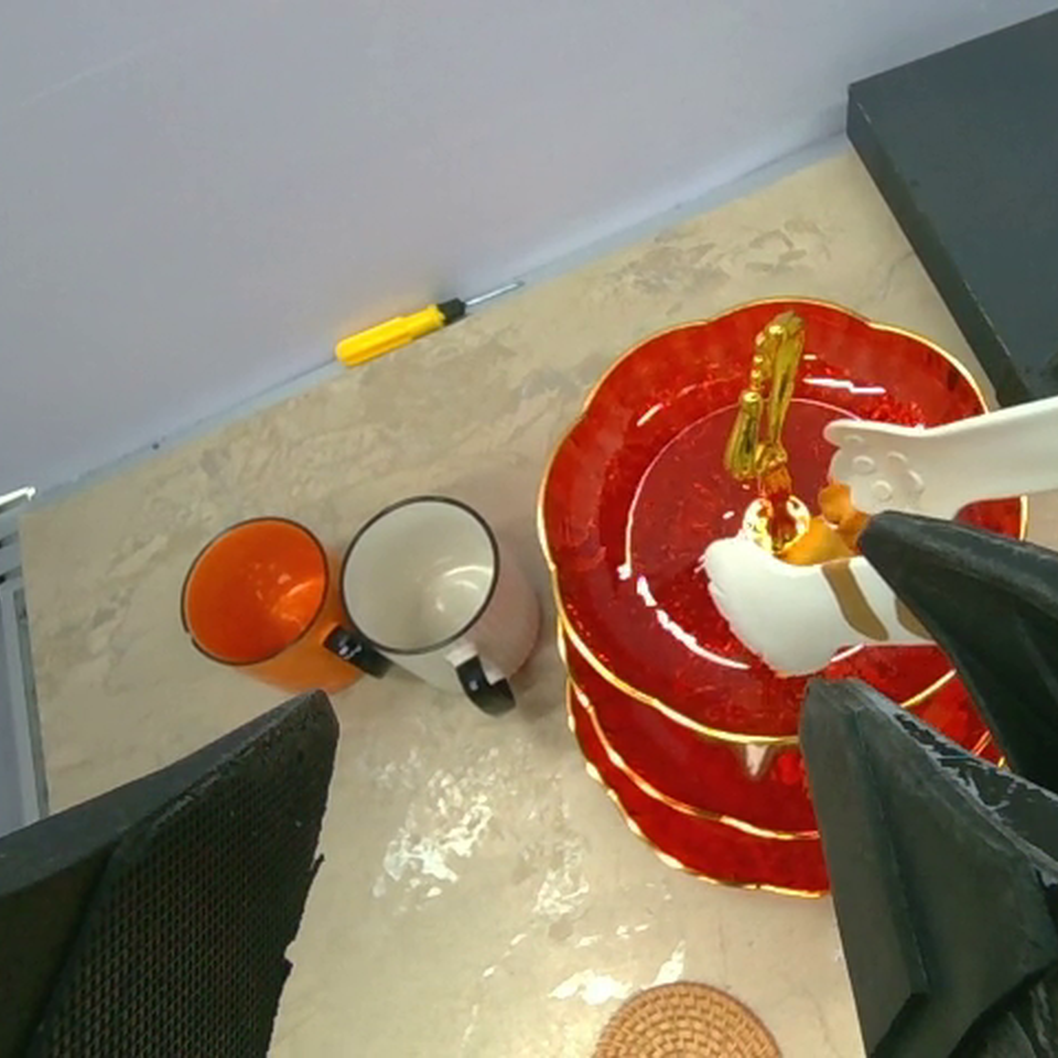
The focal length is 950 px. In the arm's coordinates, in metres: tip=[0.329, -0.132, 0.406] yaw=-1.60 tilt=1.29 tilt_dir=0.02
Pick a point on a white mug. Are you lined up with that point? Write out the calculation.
White mug: at (435, 589)
Where the gripper would land if lowered vertically: (743, 906)
Error right in the image ≈ -0.169 m
Error up in the image ≈ 0.174 m
Image right, in the arm's axes = (cos(yaw), sin(yaw)) = (cos(-1.60), sin(-1.60)) = (-0.029, -1.000)
Image up, in the arm's axes = (-sin(yaw), cos(yaw)) = (1.000, -0.029)
Move = error right * image right + error up * image up = -0.169 * (-0.029, -1.000) + 0.174 * (1.000, -0.029) = (0.179, 0.164) m
New position = tip + move = (0.329, -0.132) + (0.179, 0.164) = (0.508, 0.032) m
Distance to move = sqrt(0.179^2 + 0.164^2) = 0.243 m
Lined up (within 0.02 m)? 0.243 >= 0.02, so no
